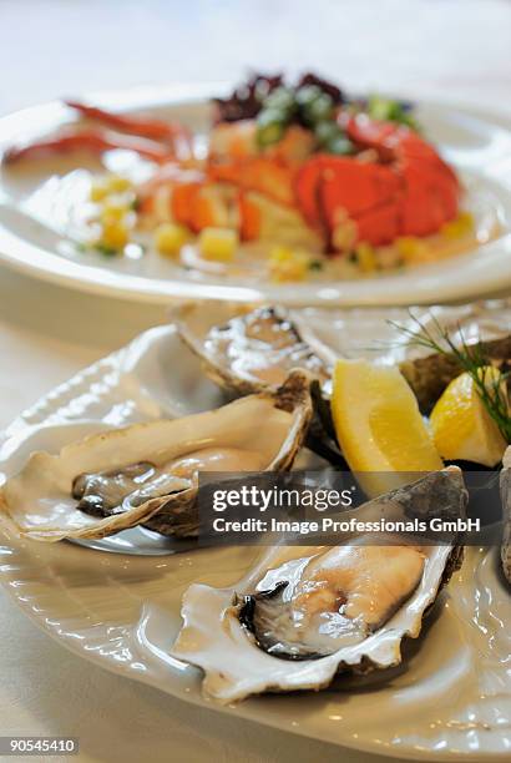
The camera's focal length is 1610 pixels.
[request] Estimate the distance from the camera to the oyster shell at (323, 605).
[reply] Seen from the camera, the oyster shell at (323, 605) lies at a depth of 49.3 centimetres.
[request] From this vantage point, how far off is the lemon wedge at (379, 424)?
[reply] The camera is separated from the lemon wedge at (379, 424) by 55.9 centimetres.
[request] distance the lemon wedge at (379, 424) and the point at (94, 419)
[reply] The distance of the lemon wedge at (379, 424) from the point at (94, 419) is about 10.8 centimetres.
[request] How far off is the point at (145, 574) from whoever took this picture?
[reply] The point at (145, 574) sits 51.4 centimetres from the camera.
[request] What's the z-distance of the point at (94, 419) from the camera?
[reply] The point at (94, 419) appears at a camera distance of 59.2 centimetres.
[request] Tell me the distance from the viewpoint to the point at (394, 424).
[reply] Looking through the camera, the point at (394, 424) is about 55.9 centimetres away.
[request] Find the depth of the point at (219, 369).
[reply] Looking through the camera, the point at (219, 369) is about 61.5 centimetres away.
